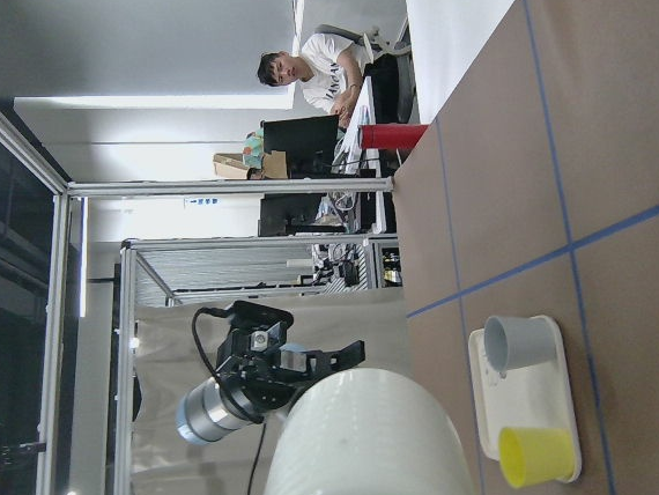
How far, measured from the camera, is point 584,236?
68.2 cm

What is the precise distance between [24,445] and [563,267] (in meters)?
1.250

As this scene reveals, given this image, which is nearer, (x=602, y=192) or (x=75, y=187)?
(x=602, y=192)

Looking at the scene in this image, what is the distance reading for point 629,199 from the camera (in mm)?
598

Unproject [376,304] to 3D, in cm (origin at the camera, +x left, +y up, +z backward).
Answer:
(-18.0, -22.0, -206.2)

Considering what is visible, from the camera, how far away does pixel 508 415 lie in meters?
0.904

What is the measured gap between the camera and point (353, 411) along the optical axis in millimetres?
152

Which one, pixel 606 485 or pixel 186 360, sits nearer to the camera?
pixel 606 485

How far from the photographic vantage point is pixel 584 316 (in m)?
0.689

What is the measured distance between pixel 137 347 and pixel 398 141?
121.1 cm

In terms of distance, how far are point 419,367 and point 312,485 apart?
4.286 ft

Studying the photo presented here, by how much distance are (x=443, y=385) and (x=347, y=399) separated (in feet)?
3.677

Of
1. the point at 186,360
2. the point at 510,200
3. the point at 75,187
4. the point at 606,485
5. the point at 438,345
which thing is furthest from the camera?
the point at 186,360

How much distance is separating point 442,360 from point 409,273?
0.953 ft

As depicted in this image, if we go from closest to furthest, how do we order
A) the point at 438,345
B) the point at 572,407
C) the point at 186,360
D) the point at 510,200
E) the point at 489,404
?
the point at 572,407 < the point at 510,200 < the point at 489,404 < the point at 438,345 < the point at 186,360

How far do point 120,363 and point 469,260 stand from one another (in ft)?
4.538

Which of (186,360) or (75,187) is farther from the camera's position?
(186,360)

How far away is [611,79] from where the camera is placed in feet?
2.029

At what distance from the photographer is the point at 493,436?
963mm

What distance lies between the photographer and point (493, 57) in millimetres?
910

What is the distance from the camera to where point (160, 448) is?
6.137 ft

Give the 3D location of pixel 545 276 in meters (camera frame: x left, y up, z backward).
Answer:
(-0.312, -0.043, -0.778)

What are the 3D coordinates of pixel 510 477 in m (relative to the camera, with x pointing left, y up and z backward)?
(-0.243, -0.309, -0.725)
